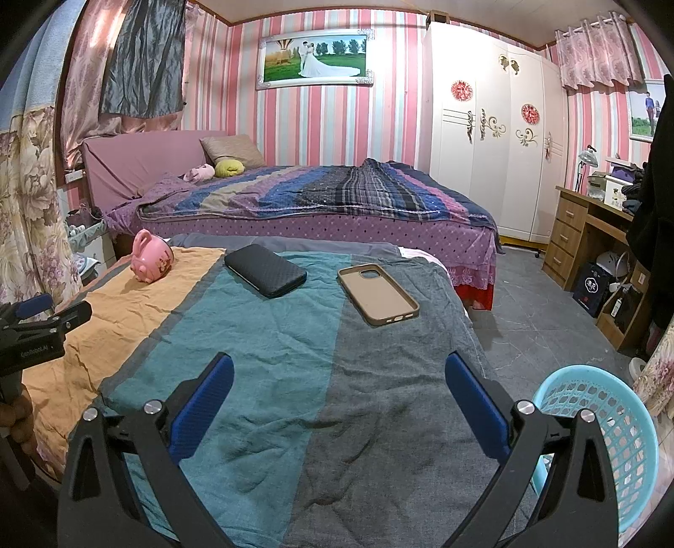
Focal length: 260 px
Operator: What's the range from the camera to the surface at [529, 342]?
Robot: 0.942 m
Operator: the surface at [149, 144] further than 1 m from cam
Write 1 for yes and 0 for no.
Robot: 1
Operator: How far away does the surface at [340, 103] sit from the point where this was shot?
Robot: 2.321 m
Operator: How far is the surface at [398, 226] from where the picture was taken?
Robot: 0.905 m
Operator: Please give distance of the surface at [340, 187] from the surface at [340, 103].
Robot: 1.920 m
Operator: Please tell me whether the surface at [236, 232] or the surface at [227, 97] is farther from the camera.
Robot: the surface at [227, 97]
Operator: Check: the surface at [340, 187] nearer than 0.64 m to camera? Write 1 for yes and 0 for no.
Robot: 0
